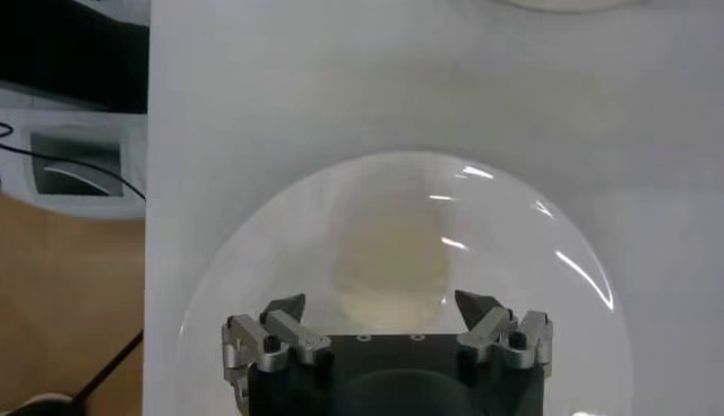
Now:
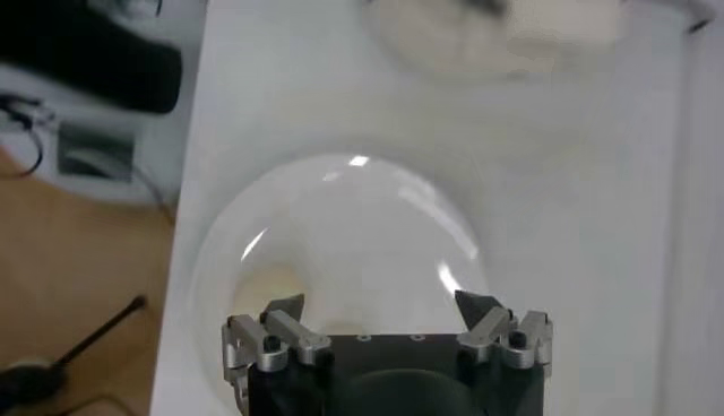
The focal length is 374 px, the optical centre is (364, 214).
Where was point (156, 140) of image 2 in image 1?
[144, 144]
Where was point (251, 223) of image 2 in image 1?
[258, 273]
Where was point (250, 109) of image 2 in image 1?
[237, 93]
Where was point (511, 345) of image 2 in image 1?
on the gripper
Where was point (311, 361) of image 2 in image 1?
on the gripper
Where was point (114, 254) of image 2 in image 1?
[120, 275]
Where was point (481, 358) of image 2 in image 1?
on the gripper
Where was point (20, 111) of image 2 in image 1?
out of view
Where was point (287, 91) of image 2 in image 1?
[291, 58]
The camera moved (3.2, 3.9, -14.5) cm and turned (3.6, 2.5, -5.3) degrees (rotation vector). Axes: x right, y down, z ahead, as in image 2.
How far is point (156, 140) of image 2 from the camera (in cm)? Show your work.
Match in image 1: (144, 144)
Lens distortion: small
Corrected for the turn = (144, 144) rotated by (-3.6, -2.5, 5.3) degrees = (131, 146)
Shift in x = 131 − 156 = -25 px
Pixels from centre = 131 − 364 = -233 px
Depth = (focal length × move right − pixels from centre × move ahead) ÷ shift = (374 × 3.2 − (-233) × (-14.5)) ÷ (-25) = (1196.8 − 3378.5) ÷ (-25) = -2181.7 ÷ (-25) = 87.3 cm
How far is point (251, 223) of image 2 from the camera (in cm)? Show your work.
Match in image 1: (258, 273)
Lens distortion: small
Corrected for the turn = (258, 273) rotated by (-3.6, -2.5, 5.3) degrees = (233, 287)
Shift in y = 287 − 223 = 64 px
Pixels from centre = 287 − 214 = 73 px
Depth = (focal length × move down − pixels from centre × move ahead) ÷ shift = (374 × 3.9 − 73 × (-14.5)) ÷ 64 = (1458.6 − (-1058.5)) ÷ 64 = 2517.1 ÷ 64 = 39.3 cm
